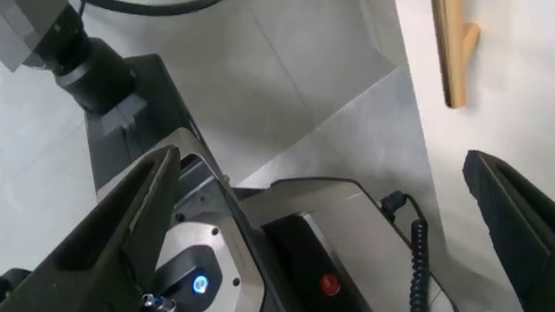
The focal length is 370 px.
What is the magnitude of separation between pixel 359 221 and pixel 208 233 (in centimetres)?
28.4

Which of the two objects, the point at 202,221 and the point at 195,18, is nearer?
the point at 202,221

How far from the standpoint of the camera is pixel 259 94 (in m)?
0.872

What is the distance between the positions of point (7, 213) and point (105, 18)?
43.1 cm

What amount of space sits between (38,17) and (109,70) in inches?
5.09

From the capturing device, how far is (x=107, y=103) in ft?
1.720

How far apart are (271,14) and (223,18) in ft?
0.324

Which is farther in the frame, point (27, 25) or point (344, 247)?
point (344, 247)

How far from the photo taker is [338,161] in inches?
35.42

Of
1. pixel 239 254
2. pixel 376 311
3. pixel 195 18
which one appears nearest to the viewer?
pixel 239 254

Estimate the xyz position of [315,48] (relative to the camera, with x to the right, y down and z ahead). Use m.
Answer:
(0.088, -0.242, 0.848)

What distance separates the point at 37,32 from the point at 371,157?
0.664 m

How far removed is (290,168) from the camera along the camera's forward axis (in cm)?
97.9

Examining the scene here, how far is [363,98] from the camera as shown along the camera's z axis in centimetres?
92.4

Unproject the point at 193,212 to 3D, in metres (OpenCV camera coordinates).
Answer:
(-0.087, 0.059, 0.392)

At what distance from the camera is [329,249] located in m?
0.556

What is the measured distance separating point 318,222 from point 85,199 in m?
0.516

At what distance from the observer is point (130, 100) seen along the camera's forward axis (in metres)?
0.531

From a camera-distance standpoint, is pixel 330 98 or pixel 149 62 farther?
pixel 330 98

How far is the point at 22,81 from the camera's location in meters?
0.621

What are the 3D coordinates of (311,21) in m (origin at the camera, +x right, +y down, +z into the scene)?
(0.073, -0.288, 0.805)

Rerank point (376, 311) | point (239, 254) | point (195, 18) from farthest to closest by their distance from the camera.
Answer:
point (195, 18) → point (376, 311) → point (239, 254)

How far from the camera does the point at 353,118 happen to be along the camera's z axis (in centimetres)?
92.1
